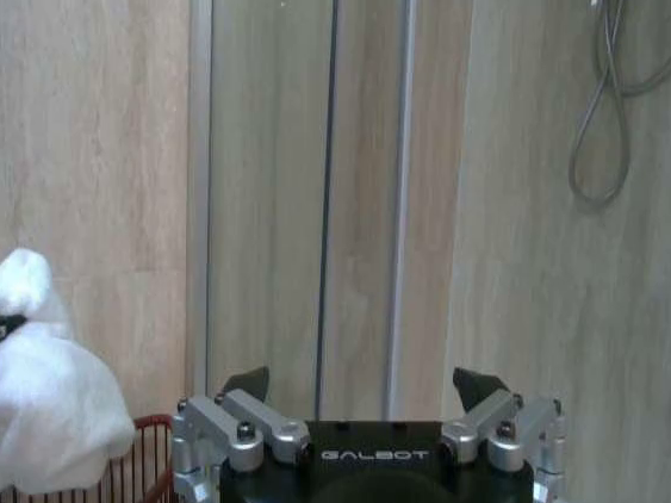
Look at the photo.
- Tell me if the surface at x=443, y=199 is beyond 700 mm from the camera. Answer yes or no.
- yes
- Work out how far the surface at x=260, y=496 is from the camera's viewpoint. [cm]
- ~11.9 cm
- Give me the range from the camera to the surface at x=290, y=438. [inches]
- ~5.1 in
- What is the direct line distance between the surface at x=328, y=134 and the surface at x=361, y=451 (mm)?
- ~340 mm
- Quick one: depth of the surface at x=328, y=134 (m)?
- ~0.437 m
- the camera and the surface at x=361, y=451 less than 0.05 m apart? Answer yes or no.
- no
